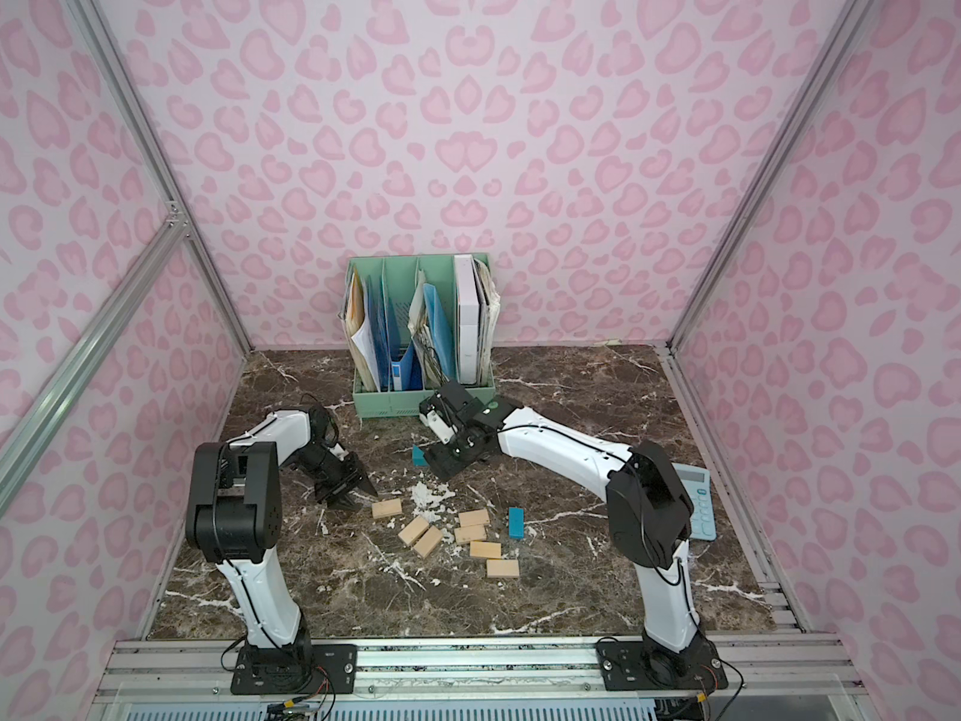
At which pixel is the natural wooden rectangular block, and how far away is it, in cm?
(386, 508), 92.8 cm
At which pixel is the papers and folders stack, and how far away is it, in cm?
(460, 347), 105.4 cm
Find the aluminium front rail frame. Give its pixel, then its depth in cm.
(142, 670), 76.2 cm
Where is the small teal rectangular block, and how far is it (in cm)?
(517, 515), 92.2 cm
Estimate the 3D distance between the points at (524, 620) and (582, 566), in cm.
15.5
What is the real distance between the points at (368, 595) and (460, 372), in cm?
52.4
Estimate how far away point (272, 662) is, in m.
0.650
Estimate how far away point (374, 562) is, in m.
0.871
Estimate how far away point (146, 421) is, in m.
0.883
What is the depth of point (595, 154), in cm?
89.6
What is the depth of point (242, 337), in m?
1.224
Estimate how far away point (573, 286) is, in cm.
113.8
